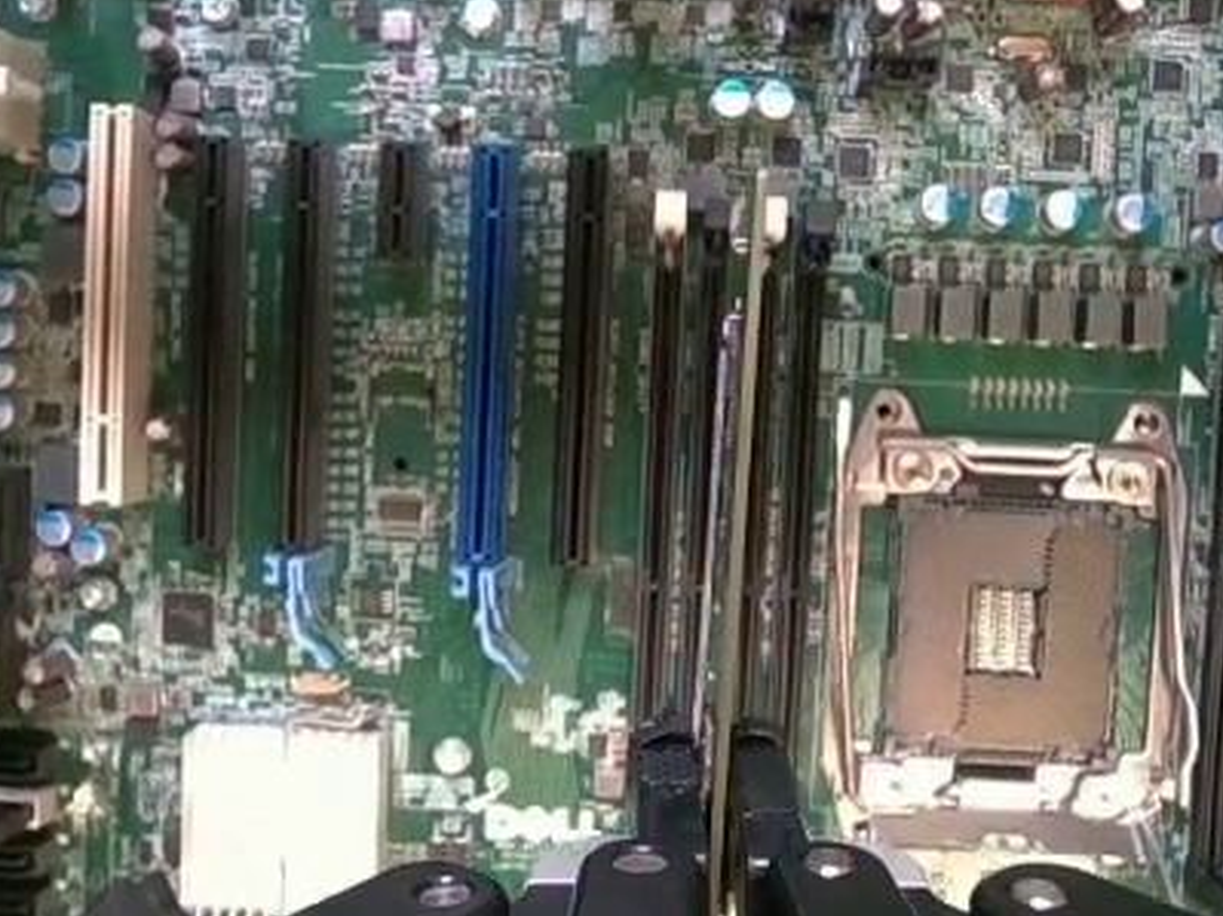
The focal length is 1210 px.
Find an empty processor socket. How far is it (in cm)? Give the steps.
Position in the image: (997, 614)
Edges: (994, 762), (1014, 502)
Span in pixels = √((1014 - 994)² + (762 - 502)²) = 261 px
Real span ≈ 5.7 cm
Depth = focal length · real span / span in pixels = 1210 · 5.7 / 261 = 26.4 cm
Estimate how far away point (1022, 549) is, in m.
0.26
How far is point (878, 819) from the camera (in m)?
0.26
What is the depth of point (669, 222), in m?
0.25
